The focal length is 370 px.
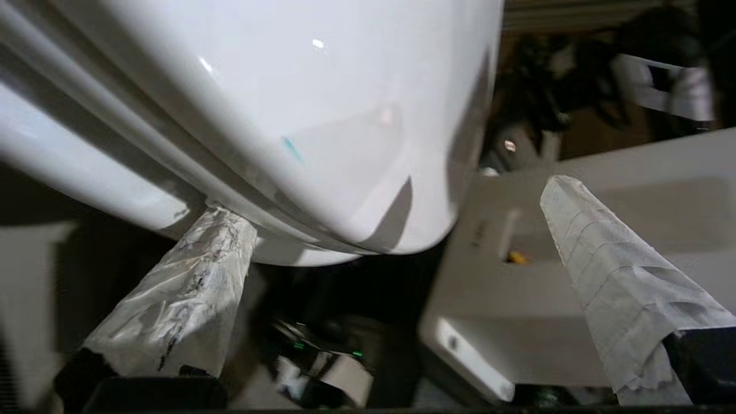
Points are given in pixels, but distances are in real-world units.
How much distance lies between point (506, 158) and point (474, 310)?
0.735 ft

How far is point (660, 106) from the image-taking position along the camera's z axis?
47.1cm

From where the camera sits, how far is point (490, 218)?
1.058 ft

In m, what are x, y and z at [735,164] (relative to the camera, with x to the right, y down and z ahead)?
(0.229, -0.031, 0.231)

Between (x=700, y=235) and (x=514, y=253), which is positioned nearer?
(x=700, y=235)

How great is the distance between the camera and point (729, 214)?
21.7 centimetres

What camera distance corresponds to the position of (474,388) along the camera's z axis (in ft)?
1.069

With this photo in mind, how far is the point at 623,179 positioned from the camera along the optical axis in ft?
0.920

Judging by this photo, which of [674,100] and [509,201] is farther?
[674,100]

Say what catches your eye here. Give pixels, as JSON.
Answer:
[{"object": "closed lid", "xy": [322, 115]}]

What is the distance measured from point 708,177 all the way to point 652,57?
0.970ft

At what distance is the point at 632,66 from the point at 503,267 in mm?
370

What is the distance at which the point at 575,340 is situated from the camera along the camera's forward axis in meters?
0.254

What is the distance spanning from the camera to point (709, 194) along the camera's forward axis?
0.231 m

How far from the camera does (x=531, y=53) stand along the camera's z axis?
0.532m

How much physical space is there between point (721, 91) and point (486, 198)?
353mm

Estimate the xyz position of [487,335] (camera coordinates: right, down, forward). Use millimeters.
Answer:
(93, 95, 291)
